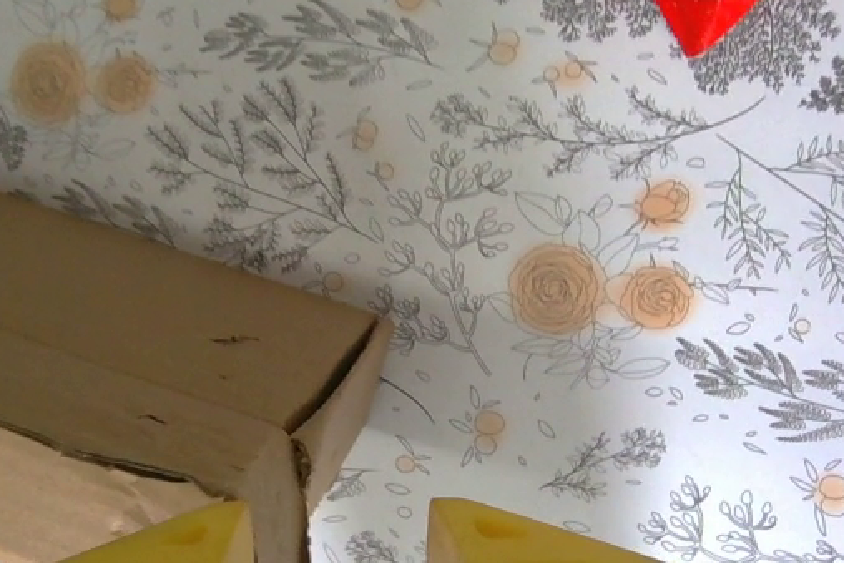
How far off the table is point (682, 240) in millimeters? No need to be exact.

It's 0 mm up.

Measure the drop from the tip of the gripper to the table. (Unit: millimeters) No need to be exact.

The tips are 202 mm up.

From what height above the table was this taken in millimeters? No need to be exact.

It's 291 mm up.

